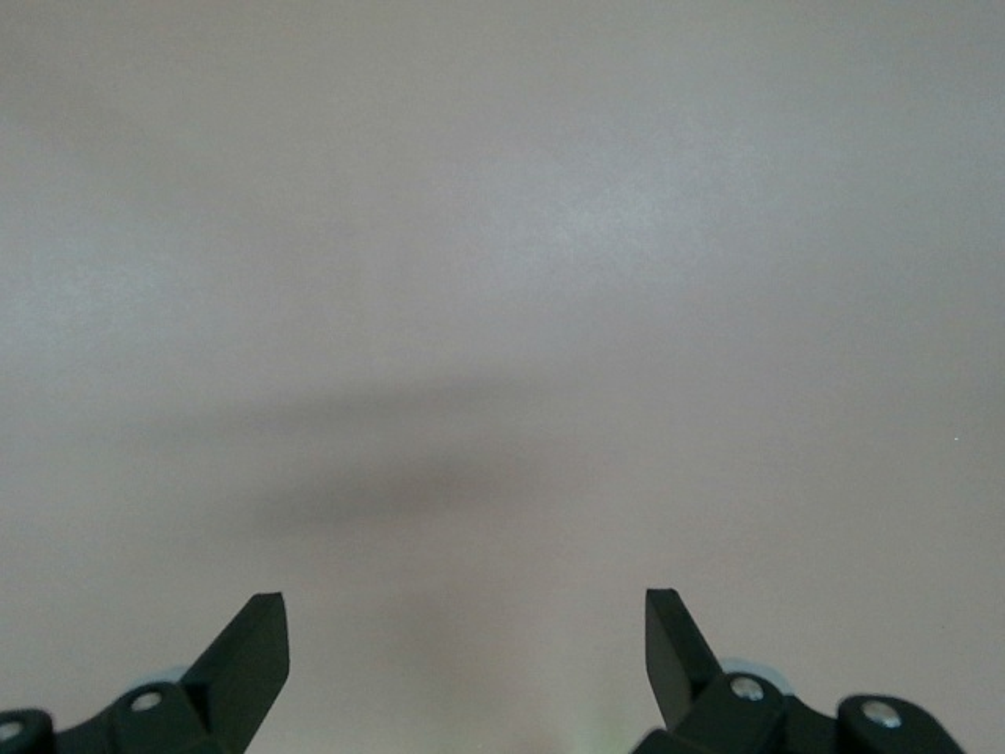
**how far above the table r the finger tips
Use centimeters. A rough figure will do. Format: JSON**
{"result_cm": 45}

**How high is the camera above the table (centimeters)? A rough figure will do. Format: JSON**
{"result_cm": 60}

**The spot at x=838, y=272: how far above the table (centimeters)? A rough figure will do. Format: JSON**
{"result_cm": 0}

